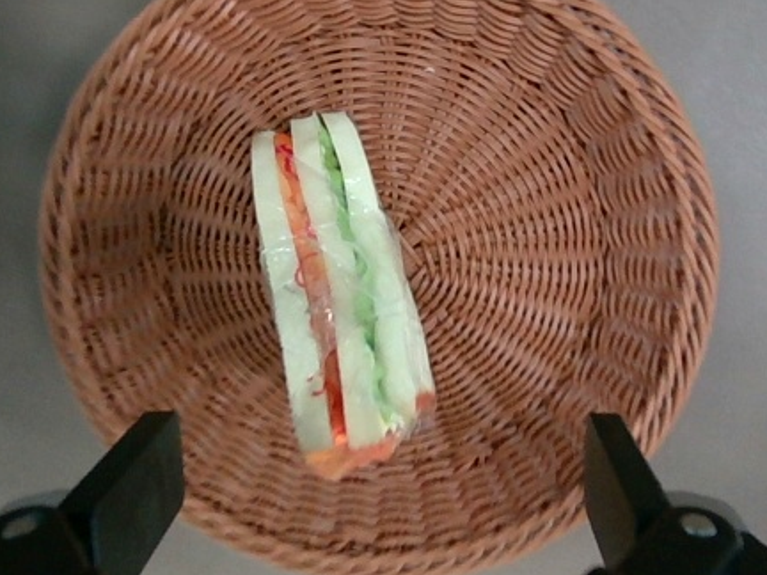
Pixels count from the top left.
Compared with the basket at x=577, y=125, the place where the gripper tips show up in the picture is lower.
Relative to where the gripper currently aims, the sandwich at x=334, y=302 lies 27 millimetres left and 0 millimetres up.
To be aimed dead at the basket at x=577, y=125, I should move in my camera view up.
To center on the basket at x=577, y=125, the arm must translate right.
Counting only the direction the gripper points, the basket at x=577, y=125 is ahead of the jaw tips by 172 millimetres.
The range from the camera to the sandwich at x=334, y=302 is 257 millimetres.
